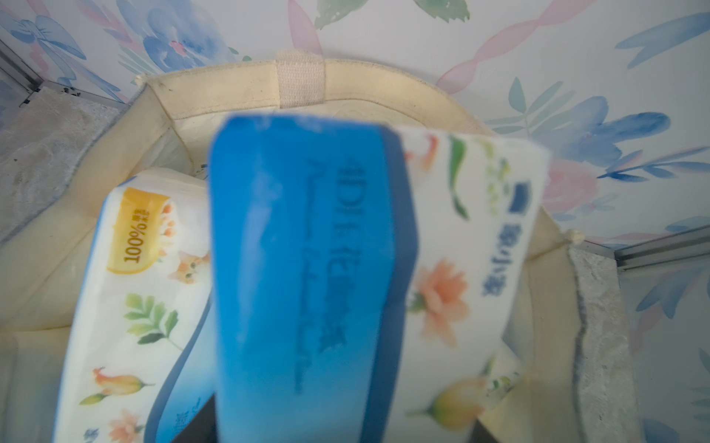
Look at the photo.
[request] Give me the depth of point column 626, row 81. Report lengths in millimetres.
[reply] Roughly 250 mm.
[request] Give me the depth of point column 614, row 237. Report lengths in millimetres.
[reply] Roughly 445 mm.
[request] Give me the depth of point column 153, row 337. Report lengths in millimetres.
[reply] Roughly 123 mm.
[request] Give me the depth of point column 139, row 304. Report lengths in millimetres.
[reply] Roughly 120 mm.
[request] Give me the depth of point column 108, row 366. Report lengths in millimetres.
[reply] Roughly 116 mm.
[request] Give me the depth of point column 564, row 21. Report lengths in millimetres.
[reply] Roughly 225 mm.
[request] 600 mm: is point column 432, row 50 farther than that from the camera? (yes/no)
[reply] No.
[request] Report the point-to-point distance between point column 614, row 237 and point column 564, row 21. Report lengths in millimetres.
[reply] Roughly 413 mm.
